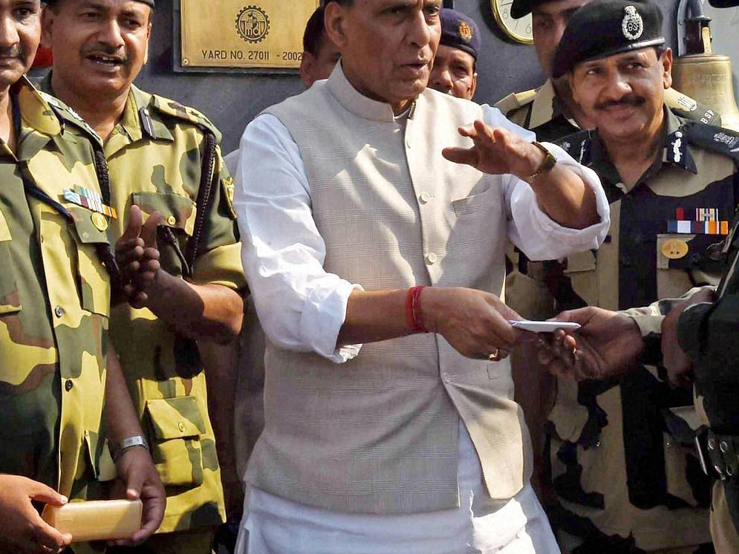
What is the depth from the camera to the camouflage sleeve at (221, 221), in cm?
327.5
